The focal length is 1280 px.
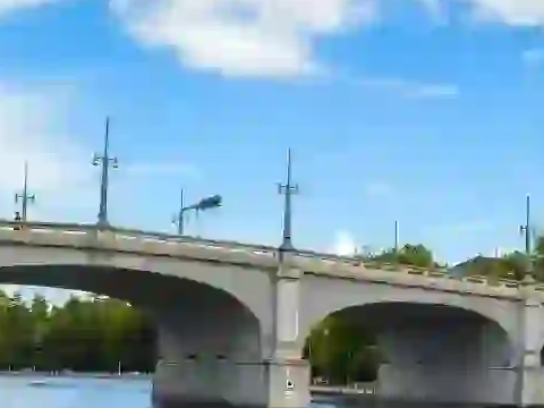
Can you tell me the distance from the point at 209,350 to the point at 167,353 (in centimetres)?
914

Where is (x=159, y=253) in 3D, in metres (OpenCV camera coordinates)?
(-4.95, 2.20, 57.41)

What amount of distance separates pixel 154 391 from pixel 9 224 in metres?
27.3

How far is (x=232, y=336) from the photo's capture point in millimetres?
67938

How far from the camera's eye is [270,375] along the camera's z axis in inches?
2434

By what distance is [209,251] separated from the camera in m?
59.5

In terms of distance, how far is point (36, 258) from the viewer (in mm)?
55438

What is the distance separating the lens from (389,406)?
72142mm

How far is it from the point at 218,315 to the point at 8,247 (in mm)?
16396

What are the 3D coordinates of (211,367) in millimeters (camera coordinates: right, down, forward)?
(-3342, 9069, 71237)

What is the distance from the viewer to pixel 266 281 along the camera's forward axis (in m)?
62.1

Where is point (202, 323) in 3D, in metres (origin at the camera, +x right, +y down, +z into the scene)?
(-3.88, 6.70, 72.17)

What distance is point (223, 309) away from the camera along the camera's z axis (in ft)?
219

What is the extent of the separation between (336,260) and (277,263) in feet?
12.6

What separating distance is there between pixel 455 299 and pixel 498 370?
7.53 metres

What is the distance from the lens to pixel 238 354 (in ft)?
219

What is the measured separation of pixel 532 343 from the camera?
234 feet

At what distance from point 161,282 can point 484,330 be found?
21.3m
